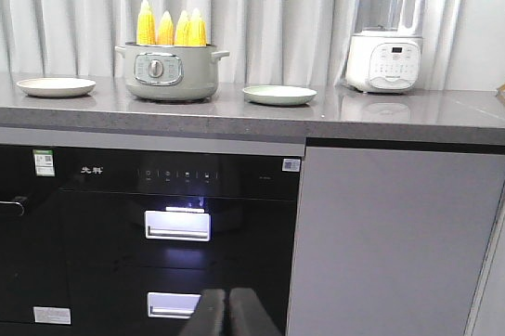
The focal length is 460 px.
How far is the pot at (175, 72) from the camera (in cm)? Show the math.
Real size ~ 23.4 cm
Opposite edges: (125, 71), (218, 73)
Apparent size = sqrt((218 - 125)**2 + (73 - 71)**2) = 93 px
Distance from the camera = focal length * real size / apparent size = 460 * 23.4 / 93 = 115.7 cm
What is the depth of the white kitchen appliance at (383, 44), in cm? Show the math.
Real size ~ 20.5 cm
Opposite edges: (351, 42), (421, 47)
Apparent size = sqrt((421 - 351)**2 + (47 - 42)**2) = 70 px
Distance from the camera = focal length * real size / apparent size = 460 * 20.5 / 70 = 134.7 cm
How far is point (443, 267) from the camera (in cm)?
115.0
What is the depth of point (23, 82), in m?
1.25
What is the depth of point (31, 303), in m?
1.27
